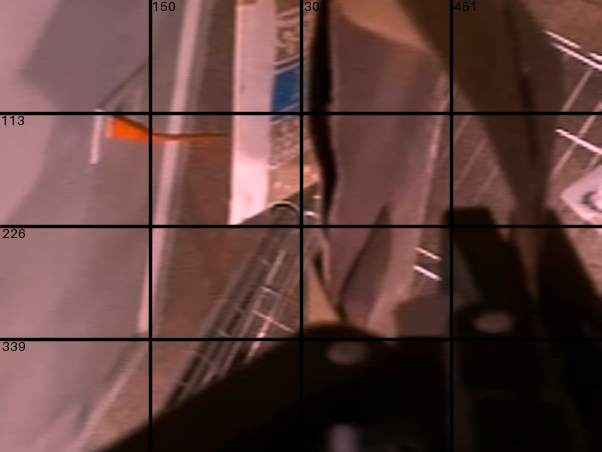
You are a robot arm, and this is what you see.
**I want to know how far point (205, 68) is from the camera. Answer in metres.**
1.537

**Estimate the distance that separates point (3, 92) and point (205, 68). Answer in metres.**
0.545

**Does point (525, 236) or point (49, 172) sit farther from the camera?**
point (49, 172)

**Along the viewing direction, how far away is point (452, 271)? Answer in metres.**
0.150

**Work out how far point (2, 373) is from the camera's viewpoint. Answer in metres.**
1.328

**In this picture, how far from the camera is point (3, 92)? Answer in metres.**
1.022

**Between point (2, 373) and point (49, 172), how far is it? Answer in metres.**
0.283

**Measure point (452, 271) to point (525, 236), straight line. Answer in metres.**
0.012

